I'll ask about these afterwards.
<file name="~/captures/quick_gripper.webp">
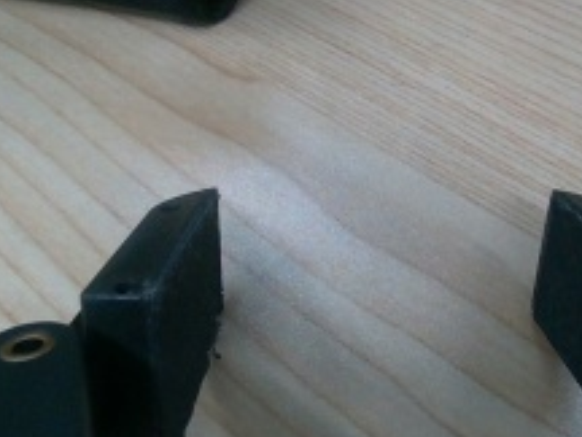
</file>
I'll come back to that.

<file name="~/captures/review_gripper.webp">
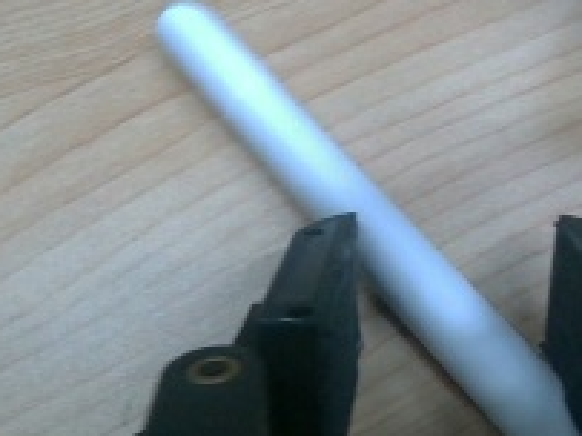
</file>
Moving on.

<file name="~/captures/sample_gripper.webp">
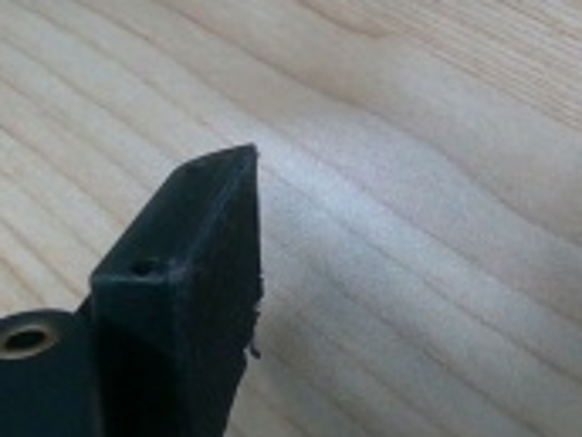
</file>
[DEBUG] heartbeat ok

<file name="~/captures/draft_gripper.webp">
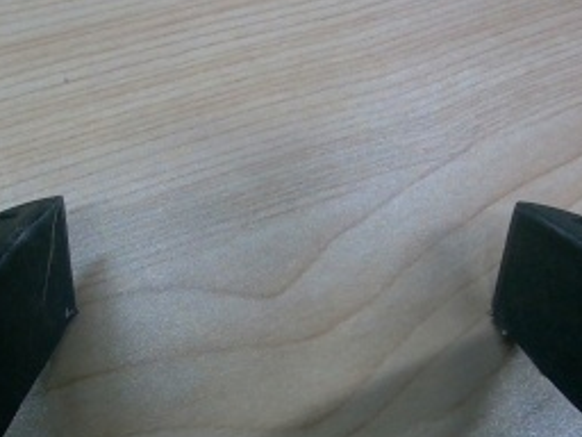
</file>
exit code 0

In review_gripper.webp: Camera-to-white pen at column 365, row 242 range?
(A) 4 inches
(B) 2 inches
(A) 4 inches
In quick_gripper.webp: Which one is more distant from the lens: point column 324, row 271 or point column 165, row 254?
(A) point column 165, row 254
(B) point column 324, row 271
(B) point column 324, row 271
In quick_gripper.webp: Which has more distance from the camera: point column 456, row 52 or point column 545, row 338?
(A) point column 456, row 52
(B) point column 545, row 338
(A) point column 456, row 52
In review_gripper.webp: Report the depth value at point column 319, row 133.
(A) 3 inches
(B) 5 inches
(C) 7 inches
(B) 5 inches
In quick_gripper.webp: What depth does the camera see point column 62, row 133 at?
5 inches.
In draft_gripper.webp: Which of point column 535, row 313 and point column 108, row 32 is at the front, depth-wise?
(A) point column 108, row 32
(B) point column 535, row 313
(B) point column 535, row 313
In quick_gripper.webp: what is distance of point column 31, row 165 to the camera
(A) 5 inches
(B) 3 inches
(A) 5 inches
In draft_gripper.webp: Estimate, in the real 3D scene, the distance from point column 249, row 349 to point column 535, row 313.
2 inches.
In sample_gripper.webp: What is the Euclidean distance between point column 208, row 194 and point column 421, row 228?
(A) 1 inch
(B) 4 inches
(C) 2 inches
(C) 2 inches
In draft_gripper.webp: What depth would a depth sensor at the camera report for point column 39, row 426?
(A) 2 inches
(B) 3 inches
(B) 3 inches
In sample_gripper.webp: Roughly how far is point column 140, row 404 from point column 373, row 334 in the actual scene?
2 inches.
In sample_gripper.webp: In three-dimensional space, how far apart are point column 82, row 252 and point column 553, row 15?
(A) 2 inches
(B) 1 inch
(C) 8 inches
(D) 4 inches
(D) 4 inches
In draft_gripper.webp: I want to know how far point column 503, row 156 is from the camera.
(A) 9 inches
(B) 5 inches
(B) 5 inches
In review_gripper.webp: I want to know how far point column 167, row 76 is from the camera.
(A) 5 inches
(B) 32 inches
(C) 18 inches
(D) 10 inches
(A) 5 inches
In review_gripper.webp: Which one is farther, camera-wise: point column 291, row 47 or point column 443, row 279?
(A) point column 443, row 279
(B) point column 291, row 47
(B) point column 291, row 47
